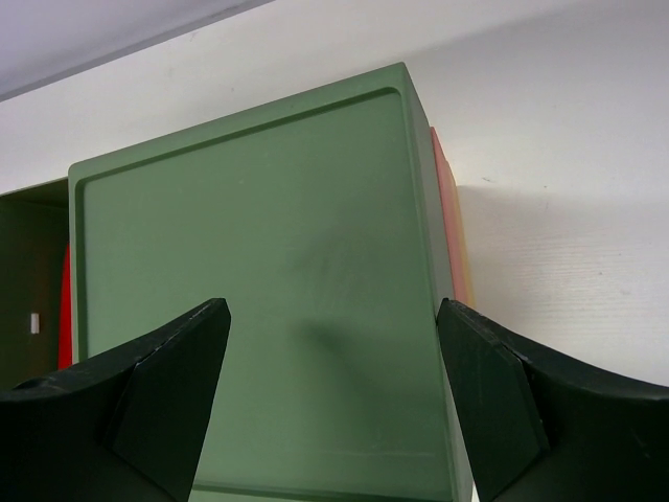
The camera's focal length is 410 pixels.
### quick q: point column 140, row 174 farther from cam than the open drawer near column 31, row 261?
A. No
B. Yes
A.

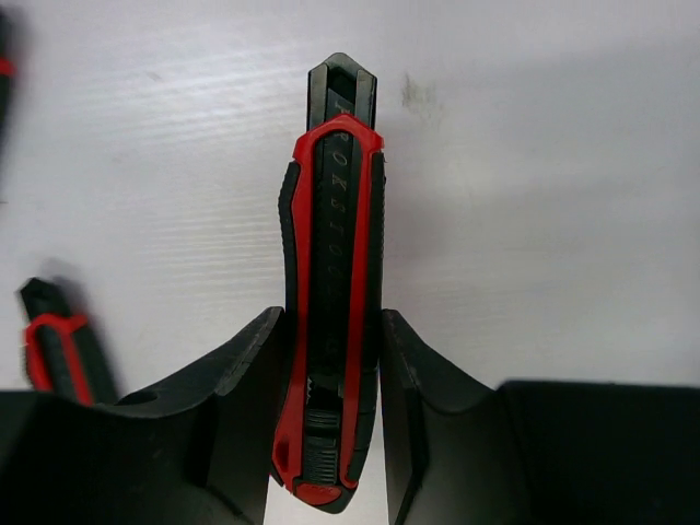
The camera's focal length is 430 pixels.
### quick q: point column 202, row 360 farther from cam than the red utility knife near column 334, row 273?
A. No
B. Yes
A.

